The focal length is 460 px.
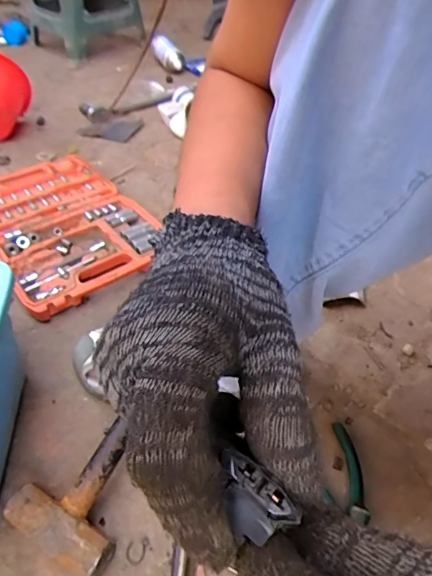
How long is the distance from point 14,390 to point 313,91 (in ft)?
1.42

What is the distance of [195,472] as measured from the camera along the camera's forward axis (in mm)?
148

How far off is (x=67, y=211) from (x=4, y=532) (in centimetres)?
50.7

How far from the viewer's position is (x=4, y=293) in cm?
44.1

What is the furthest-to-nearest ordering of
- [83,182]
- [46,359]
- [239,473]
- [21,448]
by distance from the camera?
1. [83,182]
2. [46,359]
3. [21,448]
4. [239,473]

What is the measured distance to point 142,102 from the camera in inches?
47.73

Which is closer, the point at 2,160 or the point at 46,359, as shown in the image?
the point at 46,359

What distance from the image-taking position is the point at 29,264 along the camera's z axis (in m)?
0.70

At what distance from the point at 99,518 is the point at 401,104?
42.7 centimetres

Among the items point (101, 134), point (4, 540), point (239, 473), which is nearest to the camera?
point (239, 473)

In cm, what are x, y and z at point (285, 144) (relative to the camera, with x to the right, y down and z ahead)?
(3.8, -7.9, 25.5)

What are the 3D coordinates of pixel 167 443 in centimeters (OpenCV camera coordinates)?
(-1.5, 4.9, 14.5)

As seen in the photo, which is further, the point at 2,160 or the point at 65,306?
the point at 2,160

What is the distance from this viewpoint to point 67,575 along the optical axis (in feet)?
1.34

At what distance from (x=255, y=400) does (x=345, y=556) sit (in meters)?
0.06

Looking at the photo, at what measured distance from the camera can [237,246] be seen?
8.36 inches

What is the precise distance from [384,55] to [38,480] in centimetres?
46.8

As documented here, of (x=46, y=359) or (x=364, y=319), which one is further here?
(x=364, y=319)

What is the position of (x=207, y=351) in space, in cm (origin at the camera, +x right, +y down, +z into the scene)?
(-0.3, 2.2, 15.9)

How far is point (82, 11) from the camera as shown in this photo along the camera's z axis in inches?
55.88

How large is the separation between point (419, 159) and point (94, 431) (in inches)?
16.58

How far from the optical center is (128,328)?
170 mm

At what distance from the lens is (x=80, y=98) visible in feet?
3.94
